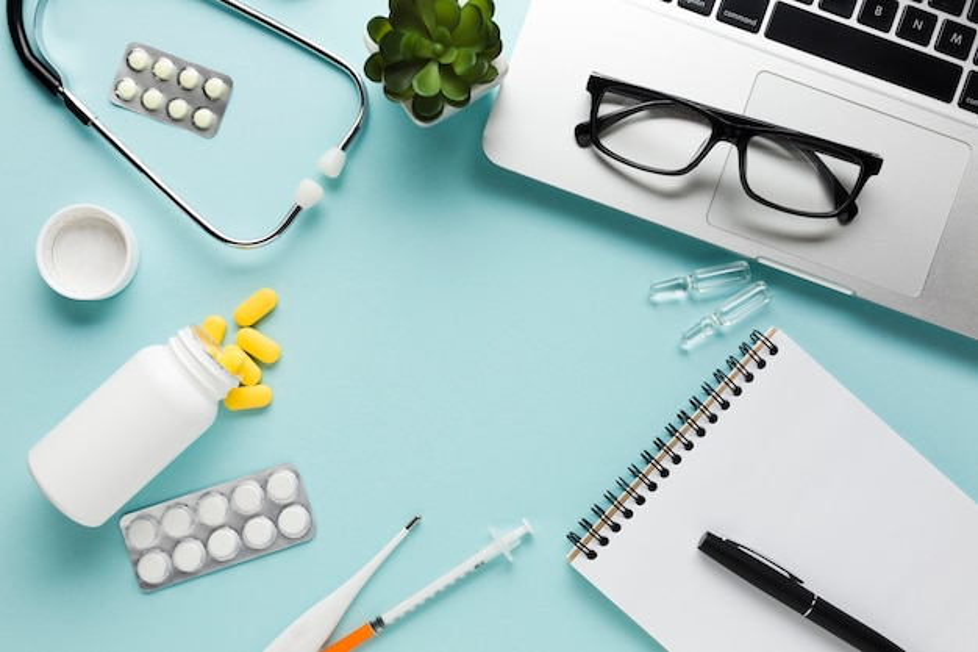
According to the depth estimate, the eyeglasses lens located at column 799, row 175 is 66.1 centimeters from the camera.
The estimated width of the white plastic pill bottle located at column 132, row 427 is 4.7 centimeters.
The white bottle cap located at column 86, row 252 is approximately 4.9 centimeters in width.
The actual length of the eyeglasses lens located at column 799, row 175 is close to 5.3 centimeters.
